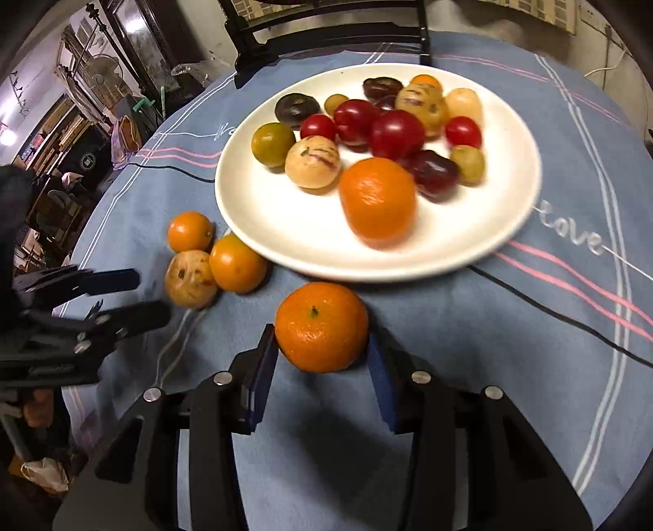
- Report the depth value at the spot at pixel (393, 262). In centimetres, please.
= 11.9
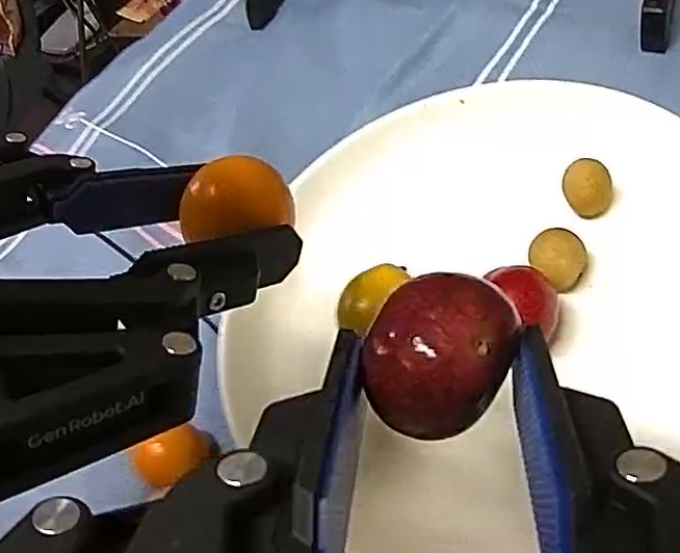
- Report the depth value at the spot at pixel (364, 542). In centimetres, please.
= 23.4
